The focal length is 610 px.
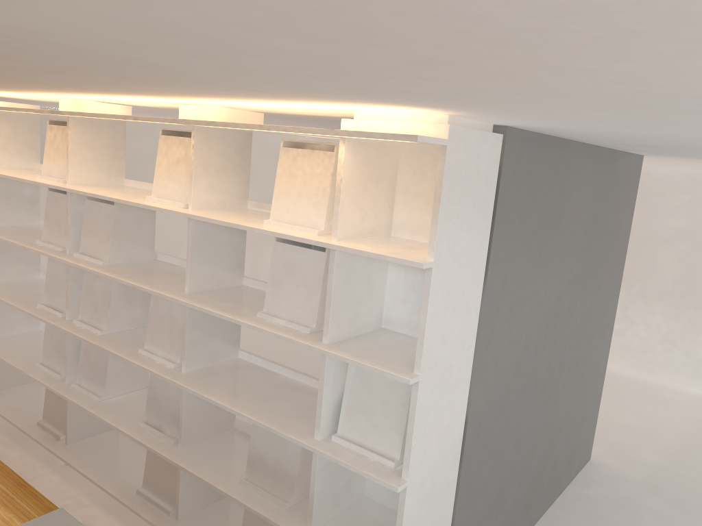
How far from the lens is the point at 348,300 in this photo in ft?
6.45

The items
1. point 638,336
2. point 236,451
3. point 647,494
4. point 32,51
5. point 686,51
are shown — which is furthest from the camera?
point 638,336

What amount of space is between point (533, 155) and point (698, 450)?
9.68 feet

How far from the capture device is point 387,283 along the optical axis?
2.13 m

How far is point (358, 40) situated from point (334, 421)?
157 centimetres

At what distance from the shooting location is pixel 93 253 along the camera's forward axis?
2817 mm

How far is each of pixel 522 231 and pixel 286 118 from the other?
50.6 inches

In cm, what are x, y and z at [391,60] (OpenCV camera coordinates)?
(5, -26, 78)

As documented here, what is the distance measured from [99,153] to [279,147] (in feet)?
13.5

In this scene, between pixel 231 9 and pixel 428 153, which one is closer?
pixel 231 9

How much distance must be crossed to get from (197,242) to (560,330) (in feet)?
5.30

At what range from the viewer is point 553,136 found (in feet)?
7.23

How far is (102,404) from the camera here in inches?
111

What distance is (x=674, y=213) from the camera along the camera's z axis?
5.00m

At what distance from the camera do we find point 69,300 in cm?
295

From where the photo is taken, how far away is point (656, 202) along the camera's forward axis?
507 cm

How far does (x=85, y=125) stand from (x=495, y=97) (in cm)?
234

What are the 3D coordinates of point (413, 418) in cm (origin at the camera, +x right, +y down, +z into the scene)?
(18, 45, 175)

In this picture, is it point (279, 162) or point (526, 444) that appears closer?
point (279, 162)

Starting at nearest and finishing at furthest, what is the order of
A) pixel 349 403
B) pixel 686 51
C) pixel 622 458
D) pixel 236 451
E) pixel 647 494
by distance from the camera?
pixel 686 51
pixel 349 403
pixel 236 451
pixel 647 494
pixel 622 458

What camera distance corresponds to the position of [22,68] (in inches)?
55.9

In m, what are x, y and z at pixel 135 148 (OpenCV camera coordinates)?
(-1.95, -1.03, 5.51)

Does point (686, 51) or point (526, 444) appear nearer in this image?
point (686, 51)
